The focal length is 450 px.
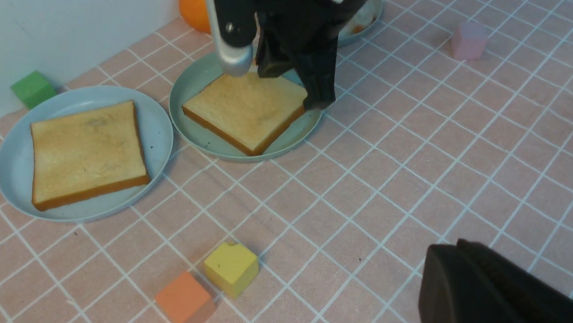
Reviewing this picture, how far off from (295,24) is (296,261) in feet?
0.80

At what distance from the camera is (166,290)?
403 mm

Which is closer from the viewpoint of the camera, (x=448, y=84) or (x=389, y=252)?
(x=389, y=252)

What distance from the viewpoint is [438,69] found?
2.229 ft

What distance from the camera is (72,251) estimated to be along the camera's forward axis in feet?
1.49

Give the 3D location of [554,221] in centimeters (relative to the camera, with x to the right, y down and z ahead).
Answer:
(30.2, 6.7, 51.4)

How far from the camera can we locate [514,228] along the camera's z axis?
1.670 feet

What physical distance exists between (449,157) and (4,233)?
515 mm

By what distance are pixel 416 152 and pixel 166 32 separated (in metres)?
0.41

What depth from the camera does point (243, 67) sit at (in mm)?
338

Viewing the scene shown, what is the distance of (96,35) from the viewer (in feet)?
1.97

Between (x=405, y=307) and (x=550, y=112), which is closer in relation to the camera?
(x=405, y=307)

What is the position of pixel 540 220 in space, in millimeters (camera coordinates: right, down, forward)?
(287, 67, 516)

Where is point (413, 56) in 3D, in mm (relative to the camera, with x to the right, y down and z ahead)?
(194, -161, 695)

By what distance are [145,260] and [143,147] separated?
0.15m

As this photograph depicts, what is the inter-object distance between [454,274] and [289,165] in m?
0.45

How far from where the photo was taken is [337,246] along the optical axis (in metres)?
0.48

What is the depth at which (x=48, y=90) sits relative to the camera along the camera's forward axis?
56.3cm

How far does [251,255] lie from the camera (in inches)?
16.63

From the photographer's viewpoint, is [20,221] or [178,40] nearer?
[20,221]
